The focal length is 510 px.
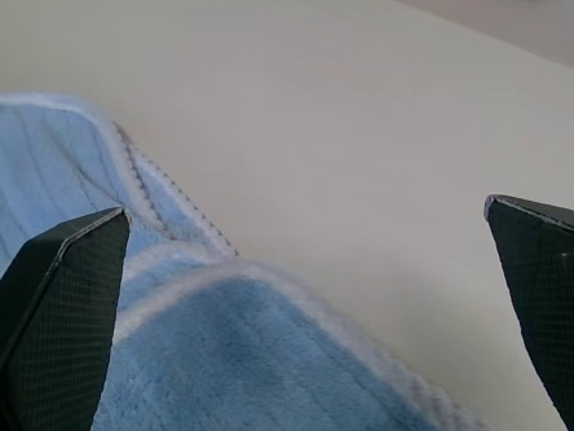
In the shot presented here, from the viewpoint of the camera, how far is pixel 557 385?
8.1 cm

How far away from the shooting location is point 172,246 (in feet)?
0.672

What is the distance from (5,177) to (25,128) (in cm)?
4.0

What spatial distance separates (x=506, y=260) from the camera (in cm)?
9.7

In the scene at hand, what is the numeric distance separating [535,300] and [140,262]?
0.476 feet

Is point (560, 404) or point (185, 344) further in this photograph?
point (185, 344)

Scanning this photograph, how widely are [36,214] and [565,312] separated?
0.664ft

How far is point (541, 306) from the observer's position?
0.281 ft

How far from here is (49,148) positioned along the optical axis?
9.84 inches

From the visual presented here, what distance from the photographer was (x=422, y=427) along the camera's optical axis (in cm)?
15.0

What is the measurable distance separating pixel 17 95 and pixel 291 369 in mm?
222

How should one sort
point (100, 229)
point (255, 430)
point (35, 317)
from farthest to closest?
point (255, 430) > point (100, 229) > point (35, 317)

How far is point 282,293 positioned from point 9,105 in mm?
195

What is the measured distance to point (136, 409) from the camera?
0.147 m

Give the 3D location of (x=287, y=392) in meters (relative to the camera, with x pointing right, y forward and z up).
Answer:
(0.000, 0.156, -0.053)

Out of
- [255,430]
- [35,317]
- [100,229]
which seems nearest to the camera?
[35,317]

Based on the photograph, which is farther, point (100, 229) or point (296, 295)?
point (296, 295)

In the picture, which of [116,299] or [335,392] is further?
[335,392]

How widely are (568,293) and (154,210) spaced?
182 mm

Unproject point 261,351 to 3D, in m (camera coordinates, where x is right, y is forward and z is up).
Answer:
(-0.008, 0.165, -0.043)

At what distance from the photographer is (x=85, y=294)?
7.7cm

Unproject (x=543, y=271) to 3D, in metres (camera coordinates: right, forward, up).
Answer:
(0.042, 0.085, -0.009)

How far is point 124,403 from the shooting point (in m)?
0.148
